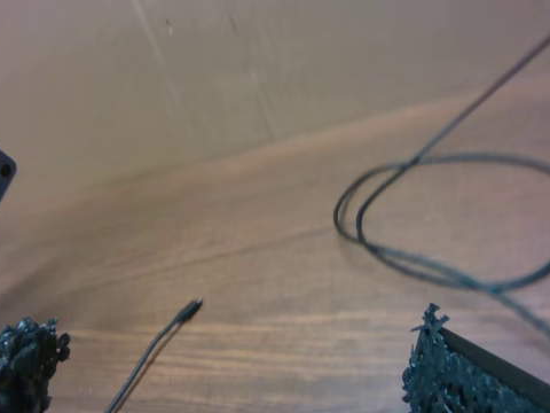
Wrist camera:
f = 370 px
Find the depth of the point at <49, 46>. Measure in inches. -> 23.7
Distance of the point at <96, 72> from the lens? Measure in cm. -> 61.7
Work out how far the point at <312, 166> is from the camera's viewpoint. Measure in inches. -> 20.3
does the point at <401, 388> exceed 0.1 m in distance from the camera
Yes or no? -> yes
